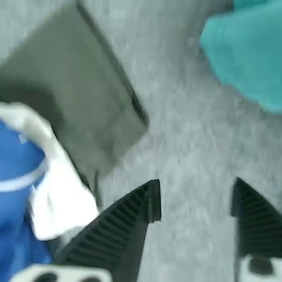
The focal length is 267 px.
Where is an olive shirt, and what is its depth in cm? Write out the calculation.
Pixel: (66, 112)
Edge pixels: (24, 41), (135, 142)
Size in the image = √((135 - 24)² + (142 - 41)²) = 150 px
Real size ≈ 10.4 cm
Distance = focal length × real size / size in the image = 267 × 10.4 / 150 = 18.5 cm
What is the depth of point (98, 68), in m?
0.187
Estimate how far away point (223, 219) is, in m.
0.227
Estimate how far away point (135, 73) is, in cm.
19.0
